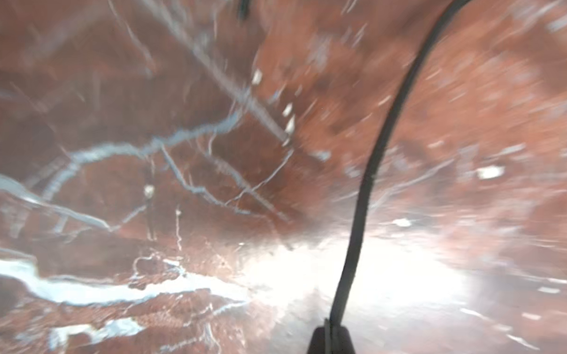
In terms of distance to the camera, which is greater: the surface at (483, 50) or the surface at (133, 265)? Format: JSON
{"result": "surface at (133, 265)"}
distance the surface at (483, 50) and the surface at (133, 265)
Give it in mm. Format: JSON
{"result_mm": 161}
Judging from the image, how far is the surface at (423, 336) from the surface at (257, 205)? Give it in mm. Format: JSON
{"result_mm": 97}
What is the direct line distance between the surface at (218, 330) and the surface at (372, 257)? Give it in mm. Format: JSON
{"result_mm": 74}
